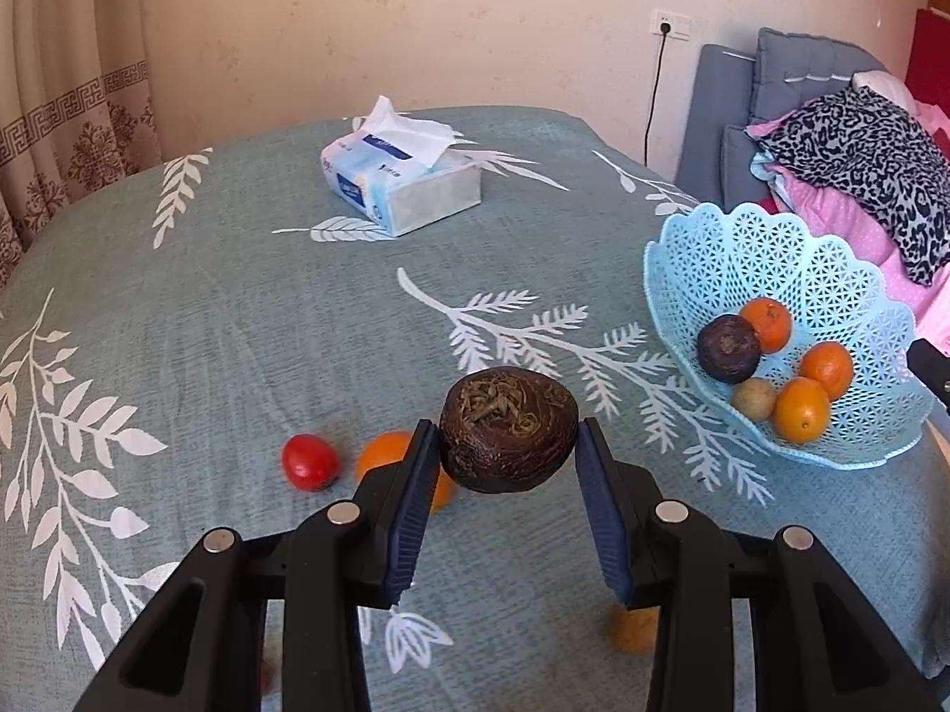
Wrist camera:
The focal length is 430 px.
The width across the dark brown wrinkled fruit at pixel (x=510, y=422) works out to 39 millimetres.
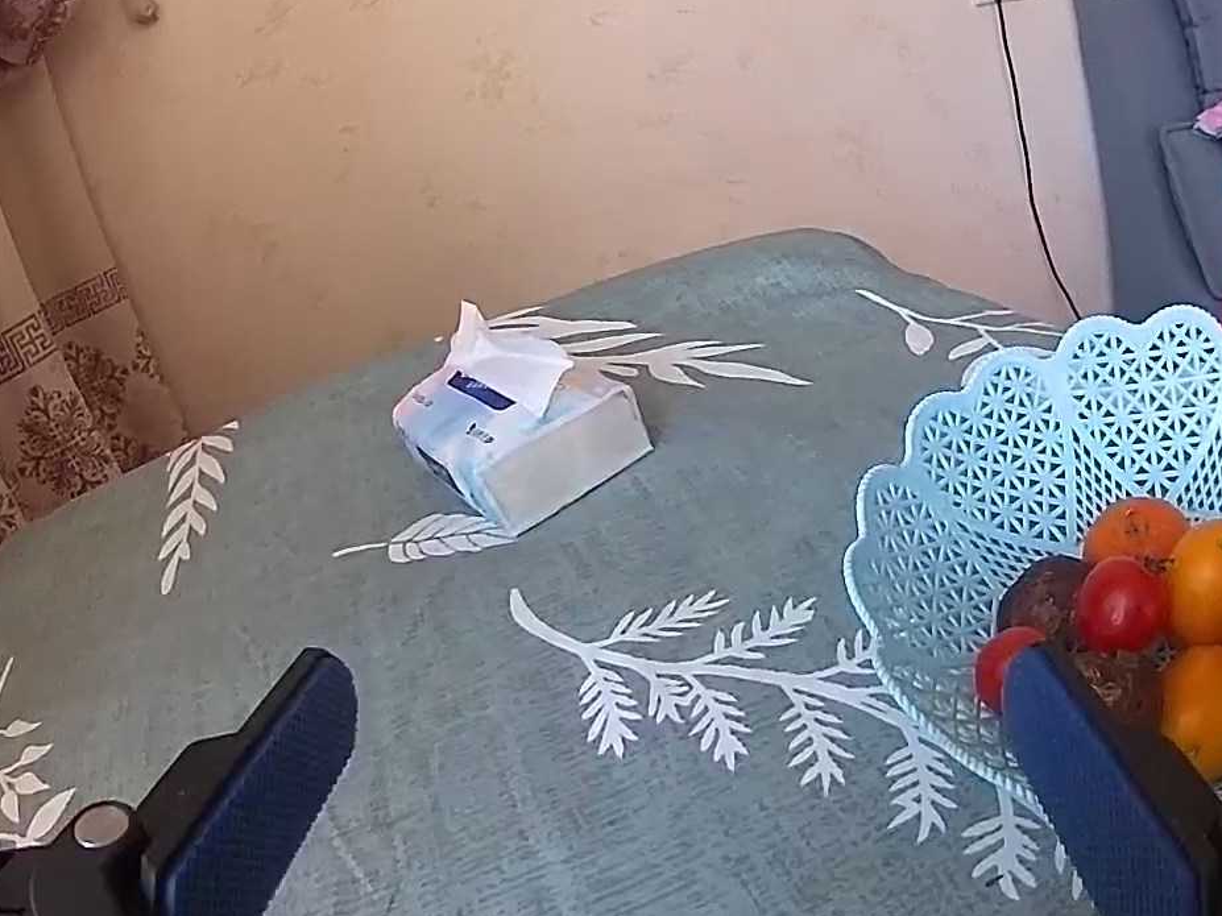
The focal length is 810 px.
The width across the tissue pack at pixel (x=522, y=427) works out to 86 millimetres.
